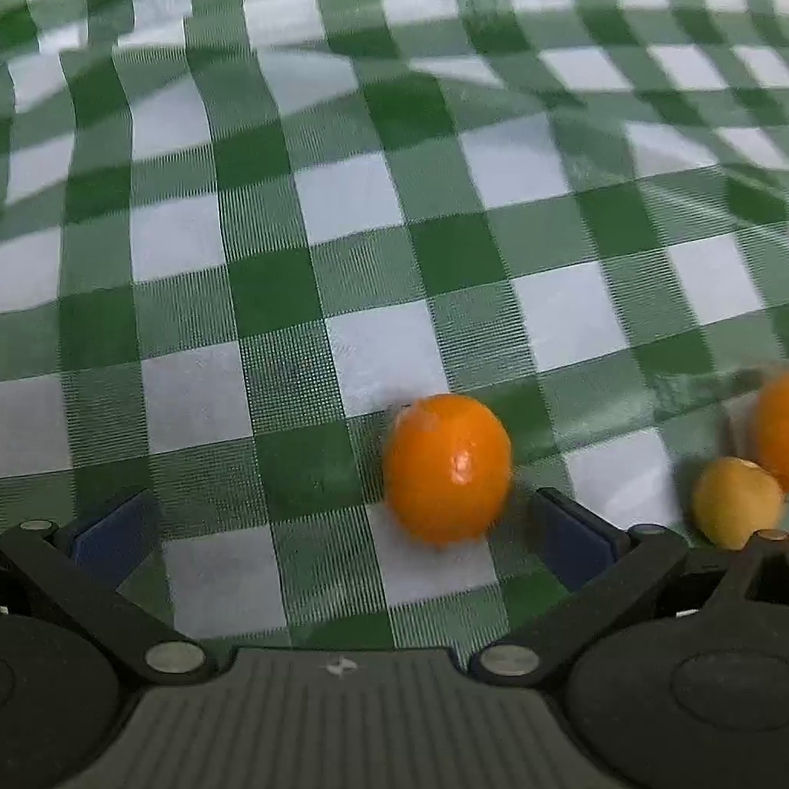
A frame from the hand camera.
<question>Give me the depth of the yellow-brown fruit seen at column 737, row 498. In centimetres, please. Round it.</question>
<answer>13 centimetres</answer>
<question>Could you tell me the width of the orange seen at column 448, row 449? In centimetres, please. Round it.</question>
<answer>3 centimetres</answer>
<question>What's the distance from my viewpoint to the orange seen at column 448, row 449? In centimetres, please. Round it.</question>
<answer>14 centimetres</answer>
